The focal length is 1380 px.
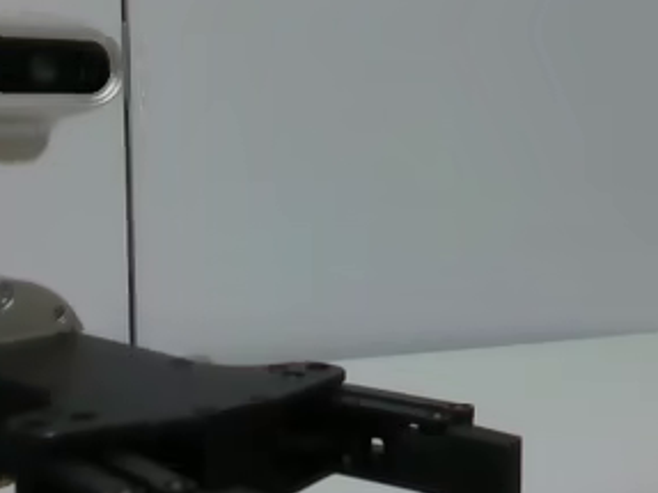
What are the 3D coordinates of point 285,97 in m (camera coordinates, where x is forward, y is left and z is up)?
(0.881, 0.028, 0.094)

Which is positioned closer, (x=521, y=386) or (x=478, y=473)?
(x=478, y=473)

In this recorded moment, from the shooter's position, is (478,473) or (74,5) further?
(74,5)

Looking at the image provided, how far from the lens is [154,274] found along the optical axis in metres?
0.88

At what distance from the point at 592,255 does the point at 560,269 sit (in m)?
0.03

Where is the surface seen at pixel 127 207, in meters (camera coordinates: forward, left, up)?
(0.872, 0.124, 0.025)

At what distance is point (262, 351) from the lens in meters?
0.90

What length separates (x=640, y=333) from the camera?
0.96m

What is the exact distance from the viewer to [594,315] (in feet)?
3.12

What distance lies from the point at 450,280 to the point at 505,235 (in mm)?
49

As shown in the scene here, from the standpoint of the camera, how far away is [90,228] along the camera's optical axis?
2.848 feet

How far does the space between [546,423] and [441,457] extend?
0.40 m

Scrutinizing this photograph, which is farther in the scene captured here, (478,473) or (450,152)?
(450,152)

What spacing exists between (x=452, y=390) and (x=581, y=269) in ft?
0.58

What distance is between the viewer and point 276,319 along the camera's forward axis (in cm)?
90.2

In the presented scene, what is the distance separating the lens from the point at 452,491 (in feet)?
1.19

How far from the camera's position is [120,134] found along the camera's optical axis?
2.836 ft

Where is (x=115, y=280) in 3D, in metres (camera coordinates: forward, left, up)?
(0.877, 0.130, -0.020)

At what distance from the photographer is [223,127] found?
0.88 meters

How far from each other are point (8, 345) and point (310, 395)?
87mm

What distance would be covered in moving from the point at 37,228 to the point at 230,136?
0.13m
